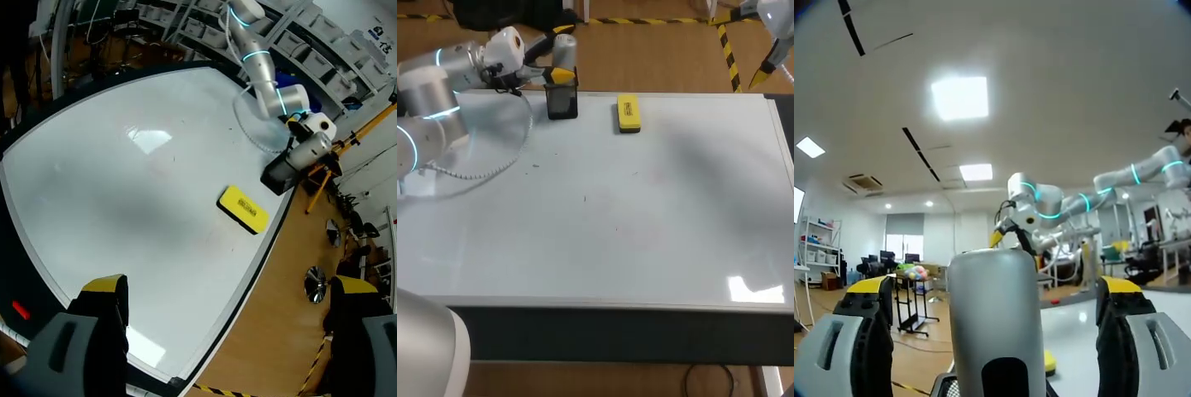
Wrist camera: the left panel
1. Tell me the distance between the camera and the yellow eraser at (243,209). Reply in plain English.
Measured from the camera, the yellow eraser at (243,209) is 13.7 inches away.
2. The spot at (299,81) or the spot at (218,219), which one's closer? Reply in plain English.
Comparing the spot at (218,219) with the spot at (299,81), the nearer to the camera is the spot at (218,219).
3. Find the depth of the spot at (348,243). Reply in plain English.
Looking through the camera, the spot at (348,243) is about 70.0 inches away.
4. If you measured from the camera, how much farther would the spot at (356,116) be than the spot at (110,221)? Reply in plain English.
The spot at (356,116) sits deeper in the scene than the spot at (110,221), by 42.3 inches.
